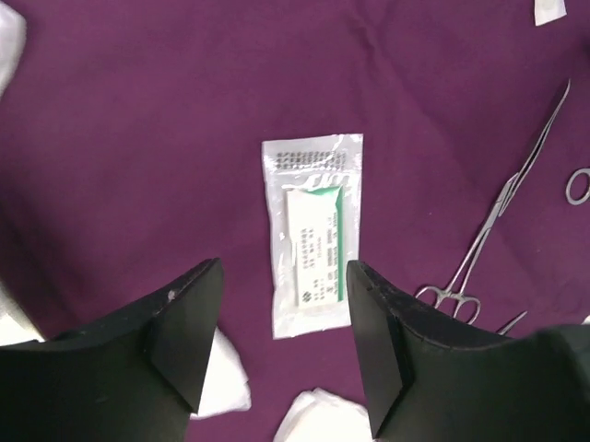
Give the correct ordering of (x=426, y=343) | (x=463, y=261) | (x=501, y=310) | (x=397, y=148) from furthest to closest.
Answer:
(x=501, y=310)
(x=463, y=261)
(x=397, y=148)
(x=426, y=343)

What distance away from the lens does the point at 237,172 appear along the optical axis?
8.12 inches

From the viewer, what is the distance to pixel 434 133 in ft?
0.764

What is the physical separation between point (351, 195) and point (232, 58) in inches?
4.13

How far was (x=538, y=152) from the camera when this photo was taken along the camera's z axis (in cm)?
25.7

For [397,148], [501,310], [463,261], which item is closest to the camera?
[397,148]

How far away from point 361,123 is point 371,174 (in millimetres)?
32

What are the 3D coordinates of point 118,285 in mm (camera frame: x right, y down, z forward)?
(-102, 34, 205)

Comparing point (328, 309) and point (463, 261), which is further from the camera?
point (463, 261)

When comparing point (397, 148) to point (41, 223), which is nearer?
point (41, 223)

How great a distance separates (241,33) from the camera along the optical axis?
18.7 centimetres

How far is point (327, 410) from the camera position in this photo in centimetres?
26.3

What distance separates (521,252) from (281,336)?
198mm

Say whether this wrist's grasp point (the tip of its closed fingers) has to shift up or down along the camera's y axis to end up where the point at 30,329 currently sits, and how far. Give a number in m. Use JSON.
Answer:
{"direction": "down", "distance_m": 0.032}

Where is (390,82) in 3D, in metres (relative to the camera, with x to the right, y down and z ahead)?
(0.056, -0.086, 0.215)

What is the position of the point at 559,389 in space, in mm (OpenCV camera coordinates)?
(25, 16, 34)

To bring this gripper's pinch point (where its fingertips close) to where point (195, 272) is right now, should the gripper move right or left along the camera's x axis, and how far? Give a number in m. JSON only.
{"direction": "left", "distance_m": 0.030}

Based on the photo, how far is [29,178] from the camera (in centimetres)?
17.9

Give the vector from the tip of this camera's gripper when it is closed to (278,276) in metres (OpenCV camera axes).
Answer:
(-0.006, 0.016, 0.080)

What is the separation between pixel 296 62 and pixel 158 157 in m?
0.092

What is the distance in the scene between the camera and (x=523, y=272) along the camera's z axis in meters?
0.287

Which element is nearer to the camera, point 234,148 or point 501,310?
point 234,148

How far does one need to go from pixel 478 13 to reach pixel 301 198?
157mm

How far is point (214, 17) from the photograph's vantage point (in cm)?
18.1

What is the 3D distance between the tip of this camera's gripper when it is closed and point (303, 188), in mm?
80

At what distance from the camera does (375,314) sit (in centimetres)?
9.6
